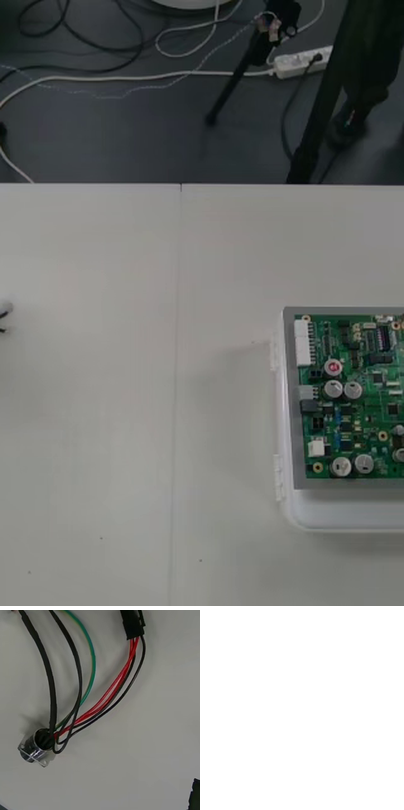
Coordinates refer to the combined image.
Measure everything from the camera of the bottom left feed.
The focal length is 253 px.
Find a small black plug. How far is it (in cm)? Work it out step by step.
Position in the image: (132, 622)
Edge pixels: (122, 623), (144, 618)
Size in the image = √((144 - 122)² + (623 - 618)²) = 23 px
Real size ≈ 1.6 cm
Distance = focal length × real size / size in the image = 253 × 1.6 / 23 = 17.6 cm
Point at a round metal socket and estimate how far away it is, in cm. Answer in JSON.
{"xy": [36, 752], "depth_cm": 22.0}
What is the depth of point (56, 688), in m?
0.218
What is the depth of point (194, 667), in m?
0.190
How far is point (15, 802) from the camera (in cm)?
27.4
